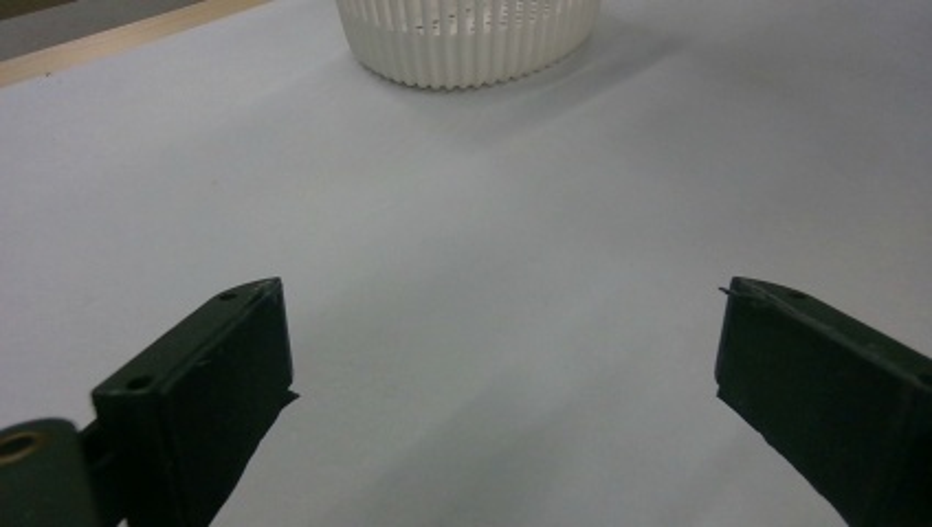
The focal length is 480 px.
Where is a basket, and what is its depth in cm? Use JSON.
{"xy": [438, 45], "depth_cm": 23.6}
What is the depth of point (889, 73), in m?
0.255
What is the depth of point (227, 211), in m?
0.202
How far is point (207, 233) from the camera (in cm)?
19.4
